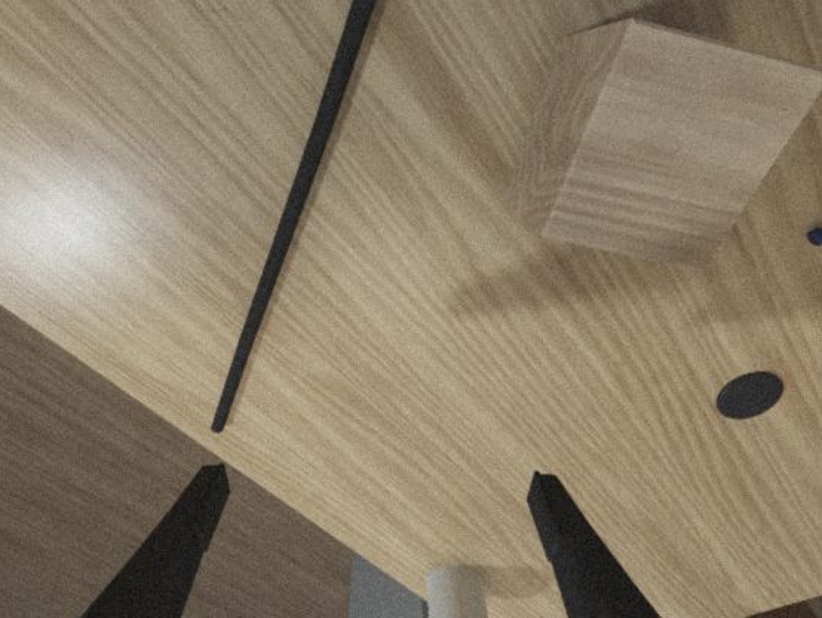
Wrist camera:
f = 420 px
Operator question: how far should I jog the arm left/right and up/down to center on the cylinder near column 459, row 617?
Right by 45 millimeters, down by 153 millimeters
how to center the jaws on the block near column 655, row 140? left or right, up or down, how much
Right by 60 millimeters, up by 80 millimeters
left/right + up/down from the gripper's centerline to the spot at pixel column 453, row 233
Right by 25 millimeters, up by 47 millimeters
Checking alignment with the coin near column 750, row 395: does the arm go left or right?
Right
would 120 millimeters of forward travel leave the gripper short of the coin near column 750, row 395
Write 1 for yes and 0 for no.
0
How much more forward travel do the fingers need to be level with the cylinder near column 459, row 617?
About 46 millimeters
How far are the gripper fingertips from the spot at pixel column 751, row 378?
About 166 millimeters
